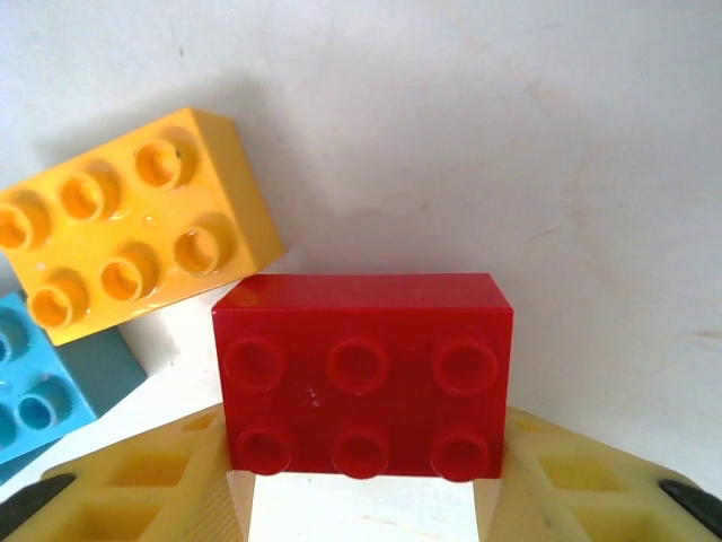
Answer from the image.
depth of the point at (420, 70)
Tell me briefly. The point at (420, 70) is at a depth of 3.5 inches.
Tell me how far it is between the blue lego at (40, 383) and the yellow-orange lego at (124, 238). Use a full sentence. As the crow flies, the blue lego at (40, 383) to the yellow-orange lego at (124, 238) is 1.5 inches.
So is the red lego at (363, 374) further from the camera than 6.2 inches, would you say? Reply YES or NO. NO
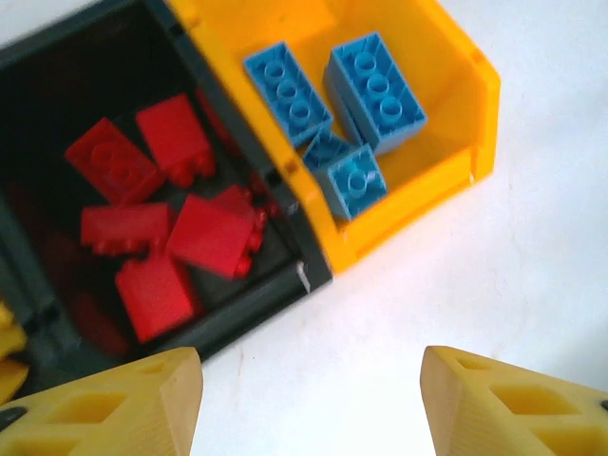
depth of the point at (343, 393)
Tell me briefly. The point at (343, 393) is at a depth of 9.2 inches.
Tell me how far it is between the point at (26, 149) and the black bin at (248, 318). Use a full sentence. As the crow flies, the point at (26, 149) to the black bin at (248, 318) is 6.4 inches.
So is the black bin at (248, 318) further from the camera than 20 inches, would you say? Reply YES or NO. NO
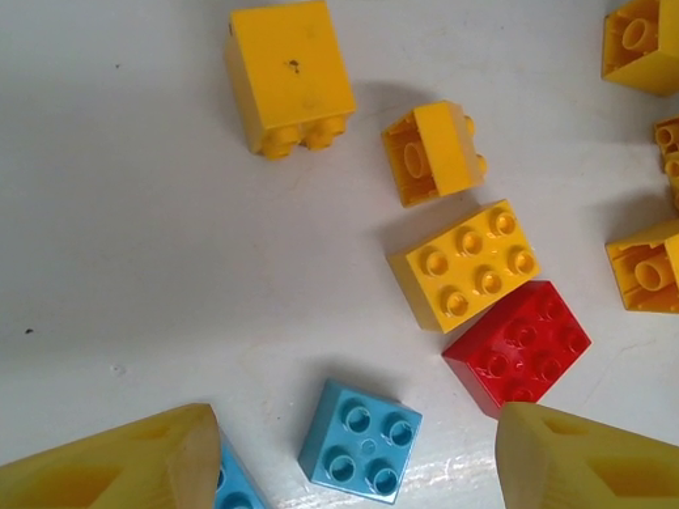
depth of the six-stud yellow lego at (466, 263)
Use a full sentence. The six-stud yellow lego at (466, 263) is at a depth of 7.4 inches.
Tell me how far it is between the point at (649, 454) and the point at (599, 70). Use a full sentence. As the crow flies, the point at (649, 454) to the point at (599, 70) is 8.4 inches.
So is the loose red lego at (518, 347) further from the camera than 17 inches, would you say? Reply YES or NO. NO
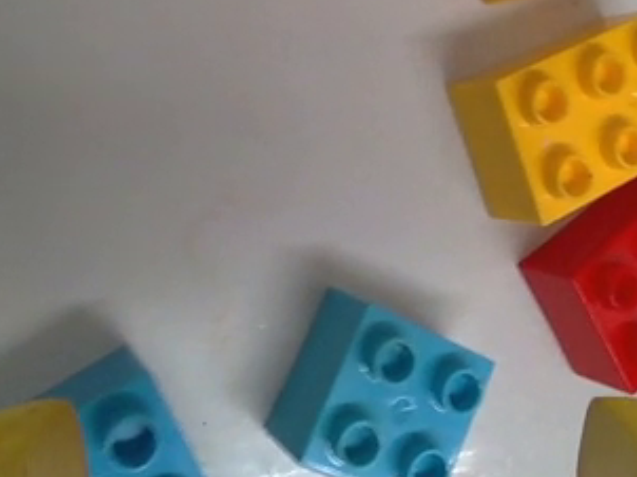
depth of the point at (190, 288)
Tell me briefly. The point at (190, 288) is at a depth of 6.4 inches.
Tell me how far it is between the point at (349, 315) and the point at (112, 437). Use a full sentence. As the crow flies, the point at (349, 315) to the point at (112, 437) is 1.9 inches.
So is the point at (486, 26) further from the camera than 15 inches, would you say? Reply YES or NO. NO
